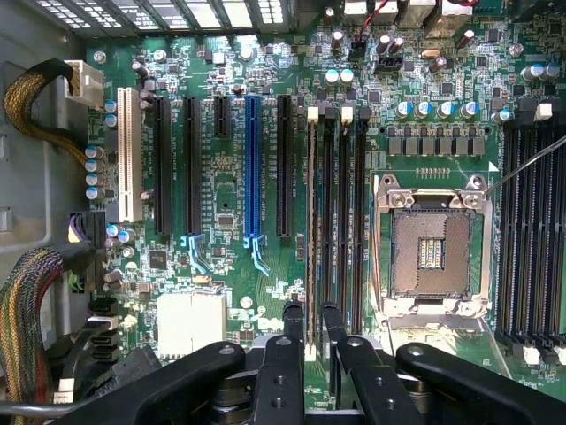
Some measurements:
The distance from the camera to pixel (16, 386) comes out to 16.4 centimeters.
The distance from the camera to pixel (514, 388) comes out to 8.2 centimeters.
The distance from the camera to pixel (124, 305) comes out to 24.3 centimeters.
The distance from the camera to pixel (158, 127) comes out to 22.6 centimeters.
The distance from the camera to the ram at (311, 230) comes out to 22.8 centimeters.
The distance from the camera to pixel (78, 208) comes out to 23.4 centimeters.
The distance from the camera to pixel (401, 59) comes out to 21.3 centimeters.
